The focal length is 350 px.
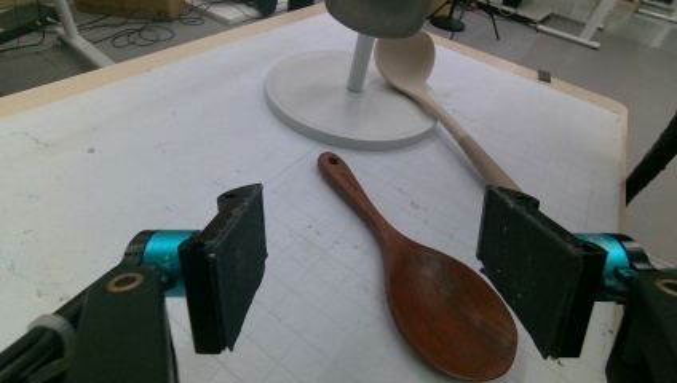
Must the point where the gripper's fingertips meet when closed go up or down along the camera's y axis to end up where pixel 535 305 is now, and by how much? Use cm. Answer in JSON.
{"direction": "down", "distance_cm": 1.9}

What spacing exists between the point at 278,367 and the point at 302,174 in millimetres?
163

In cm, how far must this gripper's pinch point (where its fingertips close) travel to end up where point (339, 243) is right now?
15.3

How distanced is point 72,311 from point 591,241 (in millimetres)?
107

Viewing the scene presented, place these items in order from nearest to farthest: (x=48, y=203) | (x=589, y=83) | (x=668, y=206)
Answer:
(x=48, y=203), (x=668, y=206), (x=589, y=83)

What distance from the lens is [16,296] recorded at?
0.203m

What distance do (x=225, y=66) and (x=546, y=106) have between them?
43.6 cm

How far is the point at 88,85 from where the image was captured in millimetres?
367

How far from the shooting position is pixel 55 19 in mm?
1720

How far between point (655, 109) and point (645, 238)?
1.275 m

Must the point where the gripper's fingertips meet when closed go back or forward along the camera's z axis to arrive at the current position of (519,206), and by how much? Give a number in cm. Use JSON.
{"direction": "back", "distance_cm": 2.3}

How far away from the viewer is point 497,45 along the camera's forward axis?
95.70 inches

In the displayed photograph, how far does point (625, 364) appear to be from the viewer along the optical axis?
2.67 inches

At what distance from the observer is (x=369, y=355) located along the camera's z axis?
206 millimetres

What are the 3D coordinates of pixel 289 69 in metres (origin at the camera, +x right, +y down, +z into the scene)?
(-0.059, -0.148, 0.420)

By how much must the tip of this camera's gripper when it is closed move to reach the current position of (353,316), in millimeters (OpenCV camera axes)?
(0, 73, 109)

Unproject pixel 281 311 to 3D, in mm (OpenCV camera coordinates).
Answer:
(-36, 76, 218)

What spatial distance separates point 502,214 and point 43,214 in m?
0.295

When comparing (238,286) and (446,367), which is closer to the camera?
(238,286)

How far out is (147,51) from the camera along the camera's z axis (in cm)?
165.7

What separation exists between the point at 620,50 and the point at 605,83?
0.886m

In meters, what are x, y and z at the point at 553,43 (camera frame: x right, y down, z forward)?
(1.635, -1.126, 2.620)

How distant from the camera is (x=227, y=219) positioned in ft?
0.265

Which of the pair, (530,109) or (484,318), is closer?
(484,318)

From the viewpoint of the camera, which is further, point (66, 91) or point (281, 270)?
point (66, 91)

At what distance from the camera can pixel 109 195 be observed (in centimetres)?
26.5

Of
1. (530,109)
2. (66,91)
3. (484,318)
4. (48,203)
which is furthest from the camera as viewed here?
(530,109)
